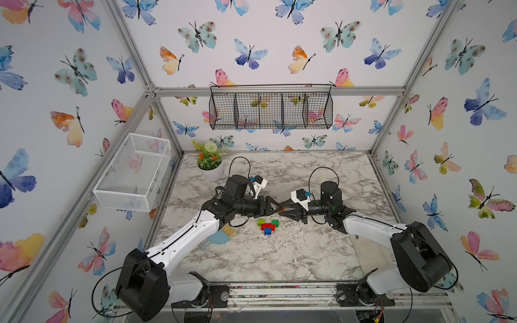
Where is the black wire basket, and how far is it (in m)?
(276, 106), 0.991 m
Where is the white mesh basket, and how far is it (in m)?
(136, 171), 0.880 m
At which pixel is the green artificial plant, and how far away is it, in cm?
(209, 157), 99.3 cm
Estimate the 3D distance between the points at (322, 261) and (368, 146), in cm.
77.7
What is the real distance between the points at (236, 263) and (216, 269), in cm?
8.1
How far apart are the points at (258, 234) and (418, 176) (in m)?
0.76
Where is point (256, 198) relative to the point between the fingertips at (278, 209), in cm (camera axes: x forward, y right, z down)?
-4.7, -7.8, -4.6
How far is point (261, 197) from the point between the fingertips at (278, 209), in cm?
11.1
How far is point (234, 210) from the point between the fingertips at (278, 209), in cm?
20.0
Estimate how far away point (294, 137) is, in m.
1.20
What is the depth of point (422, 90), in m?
0.94
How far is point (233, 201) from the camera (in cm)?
61.4
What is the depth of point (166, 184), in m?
1.14
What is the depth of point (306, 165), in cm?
117.3
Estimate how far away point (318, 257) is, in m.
0.85
